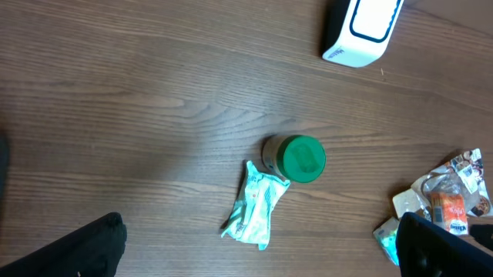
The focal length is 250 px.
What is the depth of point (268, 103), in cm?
41.2
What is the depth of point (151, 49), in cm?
36.0
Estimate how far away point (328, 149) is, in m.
0.446
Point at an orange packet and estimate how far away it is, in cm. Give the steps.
Location: (447, 204)
Endpoints: (433, 216), (465, 211)
Size in the image = sqrt((465 - 433)^2 + (216 - 211)^2) = 32 px
True size: about 5.7 cm
Distance from the camera = focal length * true size / size in the image = 250 * 5.7 / 32 = 44.5 cm
